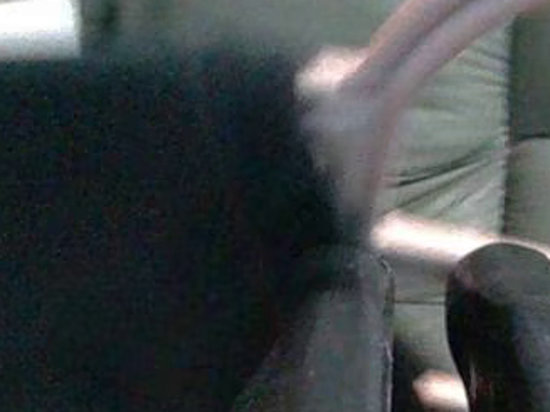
* **estimated depth of the point at (503, 295):** 3.1 inches
* **distance from camera to the point at (417, 26):** 3.9 inches
* **nearer the camera, the point at (466, 177) or the point at (318, 285):** The point at (318, 285)
* **3D distance between the point at (549, 298) and the point at (503, 295):** 0.2 inches
* **estimated depth of the point at (436, 31):** 3.8 inches
* **depth reading for the point at (549, 298):** 3.0 inches
